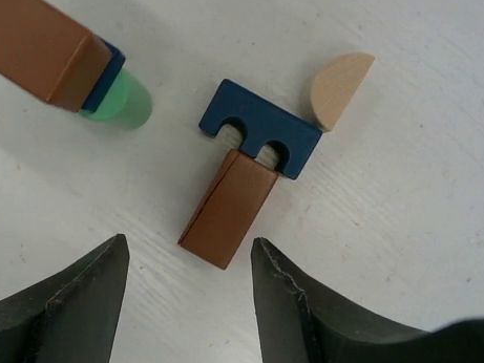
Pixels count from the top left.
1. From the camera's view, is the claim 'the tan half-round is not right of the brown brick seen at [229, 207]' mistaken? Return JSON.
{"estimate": "yes"}
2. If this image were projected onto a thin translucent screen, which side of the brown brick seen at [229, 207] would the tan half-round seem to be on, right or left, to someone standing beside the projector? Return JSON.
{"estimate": "right"}
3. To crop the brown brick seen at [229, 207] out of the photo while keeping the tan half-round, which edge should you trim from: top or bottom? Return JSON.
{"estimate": "bottom"}
